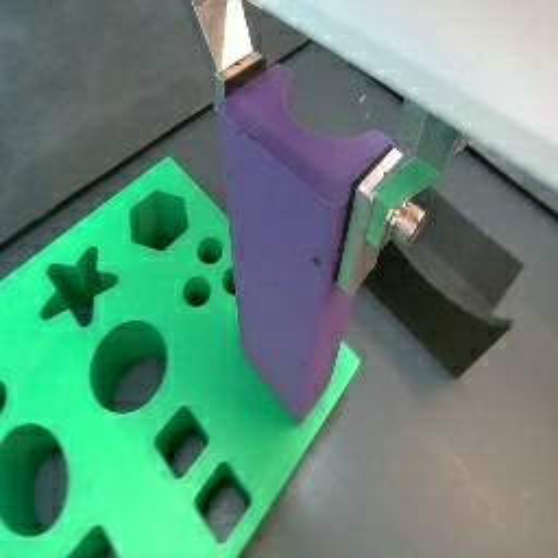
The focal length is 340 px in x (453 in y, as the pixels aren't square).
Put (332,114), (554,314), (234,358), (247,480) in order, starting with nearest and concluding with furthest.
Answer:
(247,480), (234,358), (554,314), (332,114)

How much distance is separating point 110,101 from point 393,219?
0.36 metres

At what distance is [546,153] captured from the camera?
0.06 m

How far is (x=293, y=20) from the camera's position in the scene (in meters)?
0.08

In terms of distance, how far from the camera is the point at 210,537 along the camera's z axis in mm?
199

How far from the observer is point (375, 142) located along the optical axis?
4.60 inches

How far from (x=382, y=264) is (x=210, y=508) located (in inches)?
8.30

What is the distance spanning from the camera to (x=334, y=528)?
0.821ft

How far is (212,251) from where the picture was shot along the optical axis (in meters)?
0.30

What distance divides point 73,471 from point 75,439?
0.01 metres

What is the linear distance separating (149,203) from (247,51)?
210 mm

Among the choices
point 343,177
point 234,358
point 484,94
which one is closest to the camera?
point 484,94

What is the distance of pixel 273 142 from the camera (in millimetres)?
120

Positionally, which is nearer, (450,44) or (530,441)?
(450,44)

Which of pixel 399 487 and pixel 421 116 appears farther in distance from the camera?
pixel 399 487

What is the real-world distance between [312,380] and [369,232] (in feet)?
0.32

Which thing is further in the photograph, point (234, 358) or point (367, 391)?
point (367, 391)

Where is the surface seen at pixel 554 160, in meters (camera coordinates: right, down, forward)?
(0.050, -0.016, 0.060)

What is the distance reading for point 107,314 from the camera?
10.03 inches

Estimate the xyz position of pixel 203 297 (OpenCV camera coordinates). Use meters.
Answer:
(-0.058, 0.010, 0.289)

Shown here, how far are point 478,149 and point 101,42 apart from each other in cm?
45.7

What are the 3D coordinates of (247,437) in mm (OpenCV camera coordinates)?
(-17, 77, 226)

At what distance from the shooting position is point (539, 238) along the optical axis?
1.277ft
